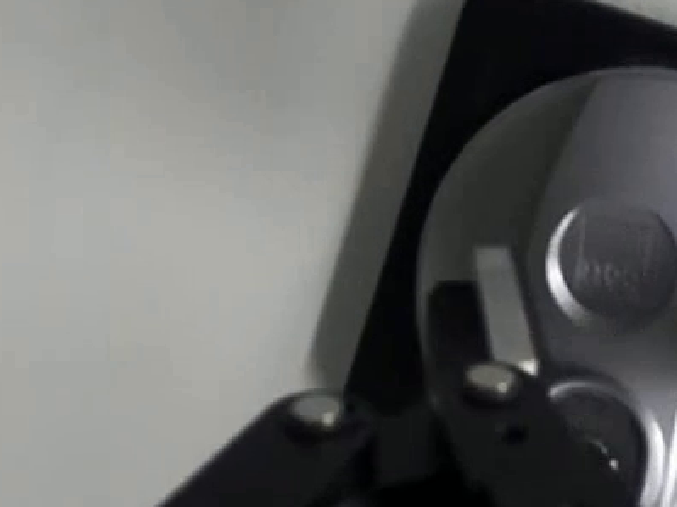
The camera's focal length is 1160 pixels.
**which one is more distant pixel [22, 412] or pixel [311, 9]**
Pixel [22, 412].

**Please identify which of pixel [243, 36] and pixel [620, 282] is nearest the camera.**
Pixel [620, 282].

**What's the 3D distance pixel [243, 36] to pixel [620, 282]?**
90 millimetres.

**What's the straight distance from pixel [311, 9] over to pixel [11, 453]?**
122 millimetres.

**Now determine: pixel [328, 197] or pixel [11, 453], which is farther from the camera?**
Pixel [11, 453].

